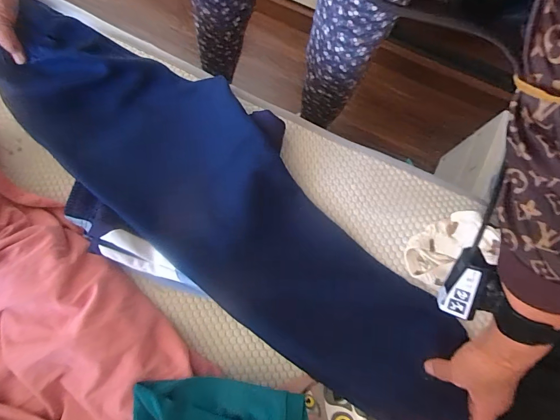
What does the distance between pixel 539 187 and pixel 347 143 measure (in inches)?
14.22

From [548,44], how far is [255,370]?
474mm

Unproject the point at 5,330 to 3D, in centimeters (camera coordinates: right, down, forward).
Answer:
(-36.3, 15.8, 44.3)

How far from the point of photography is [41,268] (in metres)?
0.441

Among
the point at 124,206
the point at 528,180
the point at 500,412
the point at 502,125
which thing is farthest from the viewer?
the point at 502,125

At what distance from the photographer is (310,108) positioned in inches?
33.08

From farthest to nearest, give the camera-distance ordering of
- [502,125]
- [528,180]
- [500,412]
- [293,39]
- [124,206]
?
[293,39] → [502,125] → [124,206] → [500,412] → [528,180]

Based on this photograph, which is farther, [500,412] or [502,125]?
[502,125]

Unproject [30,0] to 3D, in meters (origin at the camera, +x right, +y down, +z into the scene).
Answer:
(-0.348, -0.292, 0.460)

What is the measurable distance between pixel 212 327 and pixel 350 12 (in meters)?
0.517

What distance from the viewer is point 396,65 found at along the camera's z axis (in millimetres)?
1152

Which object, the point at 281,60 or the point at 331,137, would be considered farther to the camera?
the point at 281,60

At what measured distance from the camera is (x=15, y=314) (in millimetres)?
437

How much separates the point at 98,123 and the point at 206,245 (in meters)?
0.254

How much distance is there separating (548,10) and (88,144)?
0.533m

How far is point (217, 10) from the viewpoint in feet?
2.165

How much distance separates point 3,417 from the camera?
43.0 centimetres

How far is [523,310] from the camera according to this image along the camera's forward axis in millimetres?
324

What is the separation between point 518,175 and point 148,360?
1.449 ft

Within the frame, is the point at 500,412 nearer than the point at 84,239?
Yes

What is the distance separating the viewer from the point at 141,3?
3.996ft

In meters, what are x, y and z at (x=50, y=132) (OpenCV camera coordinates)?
(-0.339, -0.115, 0.494)

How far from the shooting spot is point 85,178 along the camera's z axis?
487 mm
